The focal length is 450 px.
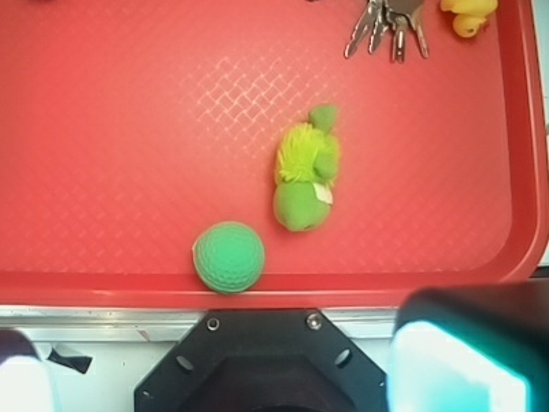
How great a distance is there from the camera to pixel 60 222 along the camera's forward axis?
0.272 m

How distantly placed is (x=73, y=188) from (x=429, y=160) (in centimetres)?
22.9

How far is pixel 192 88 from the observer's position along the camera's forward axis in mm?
283

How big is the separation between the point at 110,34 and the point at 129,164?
0.285ft

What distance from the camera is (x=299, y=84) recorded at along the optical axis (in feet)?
0.952

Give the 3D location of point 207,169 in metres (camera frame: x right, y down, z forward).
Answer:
(-0.042, -0.023, 0.283)

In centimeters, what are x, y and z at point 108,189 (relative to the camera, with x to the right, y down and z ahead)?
(-10.4, -1.0, 27.6)

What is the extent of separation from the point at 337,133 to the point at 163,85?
116 millimetres

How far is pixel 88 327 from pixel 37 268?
0.049m

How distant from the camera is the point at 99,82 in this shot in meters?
0.276

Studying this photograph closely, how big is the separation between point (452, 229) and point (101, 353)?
9.28 inches

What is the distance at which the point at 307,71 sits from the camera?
0.955 feet

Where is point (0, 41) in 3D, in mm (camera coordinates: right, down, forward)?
(-179, -107, 269)

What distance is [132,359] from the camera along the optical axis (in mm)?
278

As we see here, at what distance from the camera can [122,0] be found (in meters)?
0.278

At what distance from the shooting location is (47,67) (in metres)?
0.272

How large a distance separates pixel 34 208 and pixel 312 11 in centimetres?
22.1

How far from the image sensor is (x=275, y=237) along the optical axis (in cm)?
28.7
